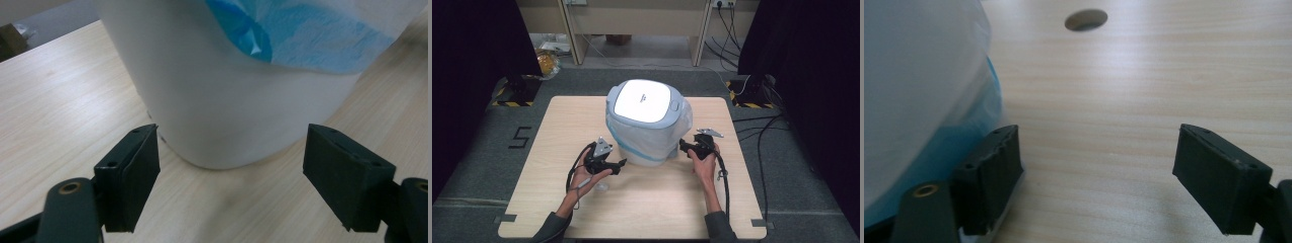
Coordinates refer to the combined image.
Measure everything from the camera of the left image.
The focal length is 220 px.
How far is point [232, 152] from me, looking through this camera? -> I'd say 16.5 cm.
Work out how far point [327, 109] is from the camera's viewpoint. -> Somewhere near 19.3 cm.
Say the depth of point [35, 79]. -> Maybe 26.4 cm.
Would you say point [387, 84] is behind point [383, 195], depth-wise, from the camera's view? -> Yes
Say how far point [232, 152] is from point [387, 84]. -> Approximately 18.5 cm.
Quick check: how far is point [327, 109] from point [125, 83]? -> 21.1 cm or so.
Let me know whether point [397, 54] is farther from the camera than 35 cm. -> No
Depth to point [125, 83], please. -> It's 24.8 cm away.
